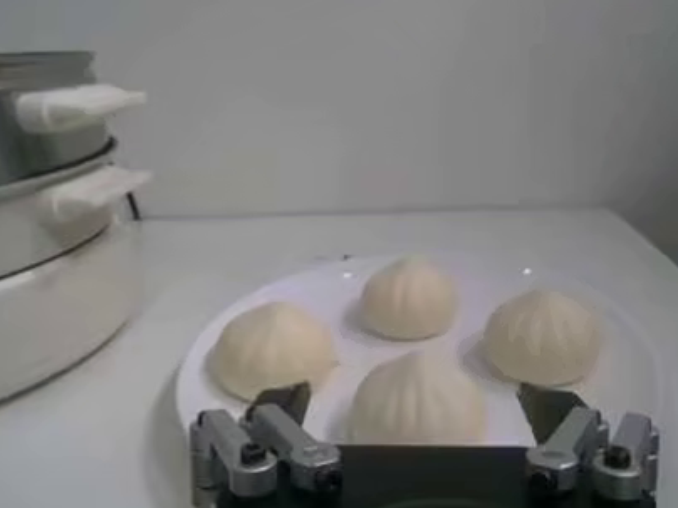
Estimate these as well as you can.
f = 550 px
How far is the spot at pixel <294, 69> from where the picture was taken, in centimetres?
66.1

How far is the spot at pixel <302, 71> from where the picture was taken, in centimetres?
66.0

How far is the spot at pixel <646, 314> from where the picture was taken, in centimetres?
47.7

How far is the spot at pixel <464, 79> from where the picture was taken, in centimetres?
63.9

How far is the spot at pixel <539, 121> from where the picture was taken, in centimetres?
64.5

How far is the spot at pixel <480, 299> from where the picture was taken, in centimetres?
48.4

